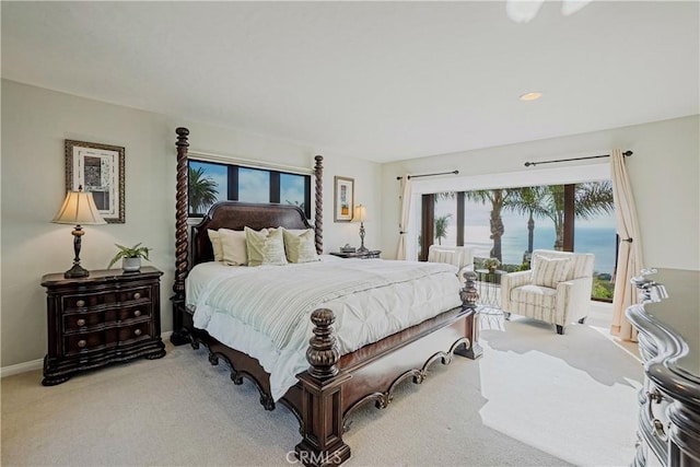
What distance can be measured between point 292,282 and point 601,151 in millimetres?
4146

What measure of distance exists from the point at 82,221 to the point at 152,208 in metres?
0.83

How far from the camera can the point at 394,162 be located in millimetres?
6270

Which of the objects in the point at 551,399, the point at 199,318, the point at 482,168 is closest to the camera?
the point at 551,399

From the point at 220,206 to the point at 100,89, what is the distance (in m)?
1.54

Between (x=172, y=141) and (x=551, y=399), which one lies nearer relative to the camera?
(x=551, y=399)

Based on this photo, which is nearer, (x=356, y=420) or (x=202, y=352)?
(x=356, y=420)

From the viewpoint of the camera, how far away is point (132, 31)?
6.70 feet

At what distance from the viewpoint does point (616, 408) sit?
2.30 metres

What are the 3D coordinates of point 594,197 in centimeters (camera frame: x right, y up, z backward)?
(356, 53, -470)

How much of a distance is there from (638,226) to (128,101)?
226 inches

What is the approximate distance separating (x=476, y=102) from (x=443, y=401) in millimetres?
2724

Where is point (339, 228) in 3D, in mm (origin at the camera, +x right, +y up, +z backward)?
(-181, 95, -5621)

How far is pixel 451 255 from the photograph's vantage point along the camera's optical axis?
5.18m

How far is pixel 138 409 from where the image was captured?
2268 millimetres

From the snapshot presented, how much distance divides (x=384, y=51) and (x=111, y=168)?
2.88m

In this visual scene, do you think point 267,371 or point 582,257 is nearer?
point 267,371

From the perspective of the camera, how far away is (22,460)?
1.77 metres

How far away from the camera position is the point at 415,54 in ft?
7.54

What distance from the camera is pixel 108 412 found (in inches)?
87.7

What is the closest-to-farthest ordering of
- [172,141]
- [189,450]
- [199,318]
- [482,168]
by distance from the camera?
[189,450] → [199,318] → [172,141] → [482,168]

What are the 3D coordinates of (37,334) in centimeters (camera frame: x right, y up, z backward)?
(-283, -91, -292)

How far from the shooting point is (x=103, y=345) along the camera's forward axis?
286cm
